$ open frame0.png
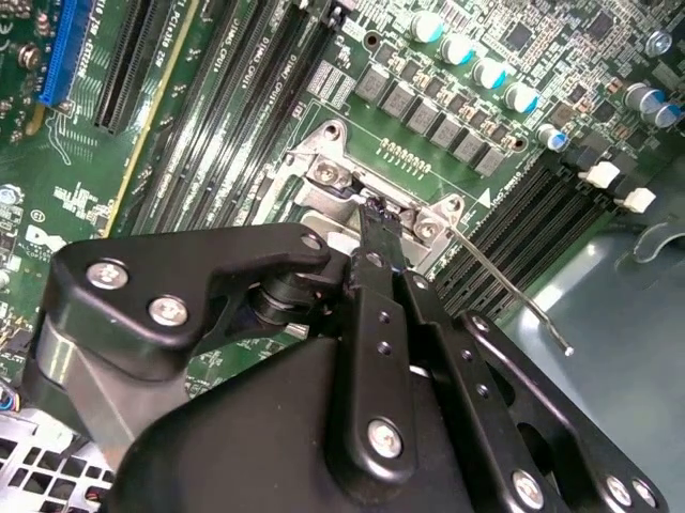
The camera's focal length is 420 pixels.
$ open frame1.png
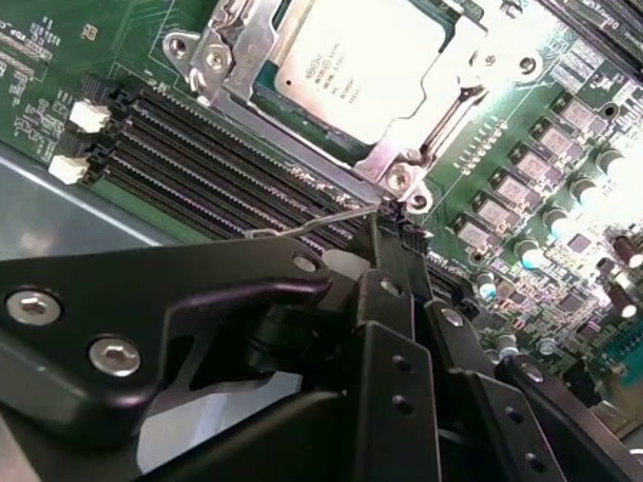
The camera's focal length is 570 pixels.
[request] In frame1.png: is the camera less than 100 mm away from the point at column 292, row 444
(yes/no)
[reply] Yes.
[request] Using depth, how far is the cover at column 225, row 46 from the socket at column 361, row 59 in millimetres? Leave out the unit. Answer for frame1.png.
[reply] 42
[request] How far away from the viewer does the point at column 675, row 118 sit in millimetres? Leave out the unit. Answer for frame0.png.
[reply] 144
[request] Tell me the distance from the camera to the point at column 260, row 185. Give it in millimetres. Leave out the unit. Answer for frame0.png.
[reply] 161
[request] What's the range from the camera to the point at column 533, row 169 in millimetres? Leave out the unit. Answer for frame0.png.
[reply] 160
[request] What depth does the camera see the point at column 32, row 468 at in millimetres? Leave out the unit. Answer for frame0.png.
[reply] 241
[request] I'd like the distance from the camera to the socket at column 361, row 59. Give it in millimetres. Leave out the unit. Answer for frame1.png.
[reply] 173
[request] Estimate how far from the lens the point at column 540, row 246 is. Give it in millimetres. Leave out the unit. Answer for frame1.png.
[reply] 207
